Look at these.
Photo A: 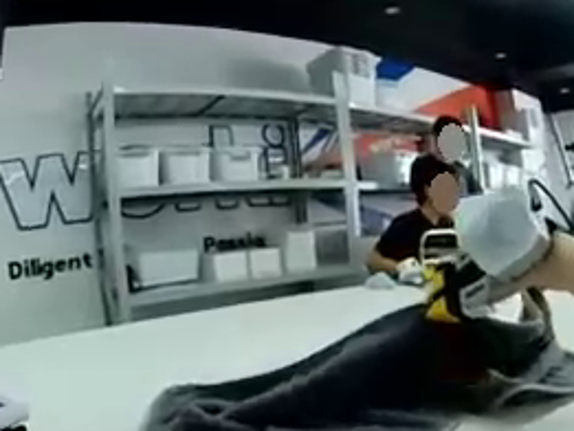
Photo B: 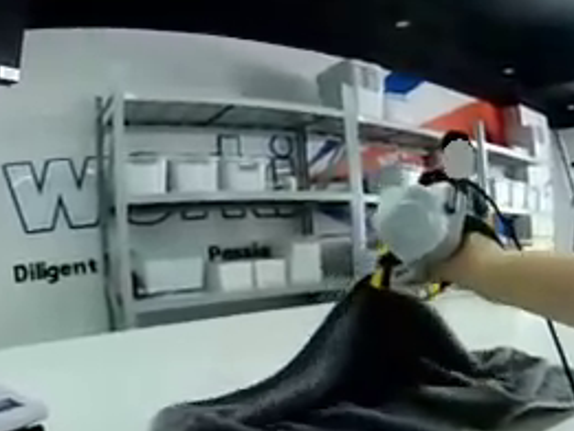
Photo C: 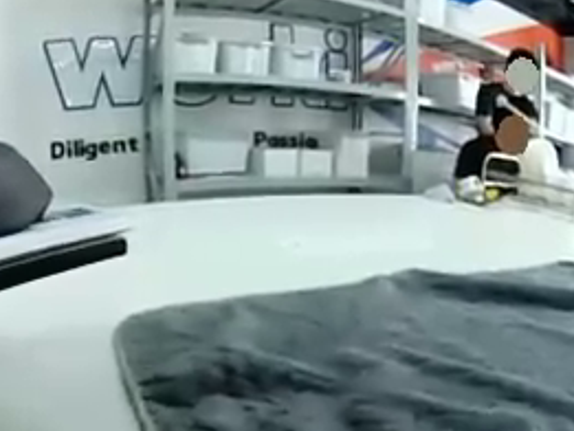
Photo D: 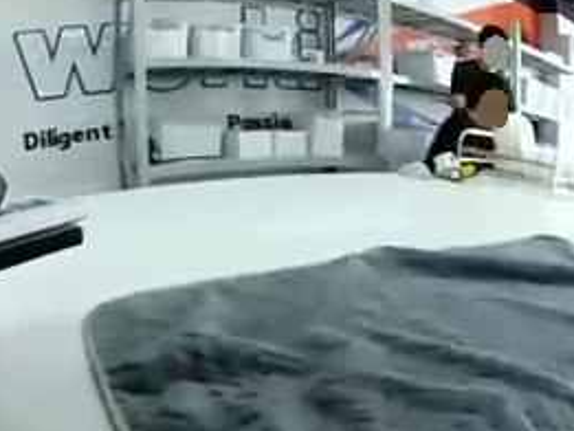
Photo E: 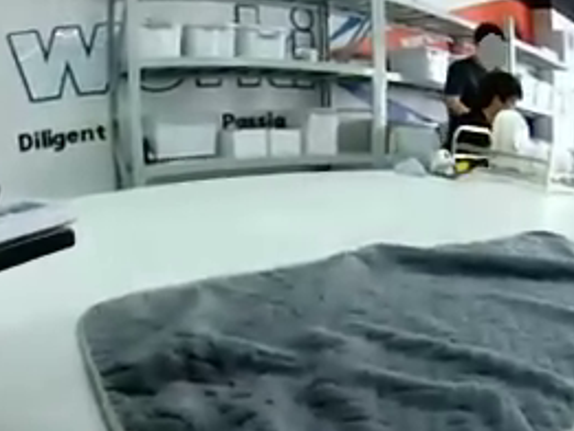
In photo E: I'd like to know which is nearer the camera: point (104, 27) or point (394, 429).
Point (394, 429)
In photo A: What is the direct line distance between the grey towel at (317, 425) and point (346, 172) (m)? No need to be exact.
About 2.7 metres
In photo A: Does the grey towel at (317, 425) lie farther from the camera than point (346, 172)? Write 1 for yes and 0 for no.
0
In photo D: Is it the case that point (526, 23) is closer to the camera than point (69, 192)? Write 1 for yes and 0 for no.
0
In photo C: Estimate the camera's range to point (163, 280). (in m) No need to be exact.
About 0.5 metres
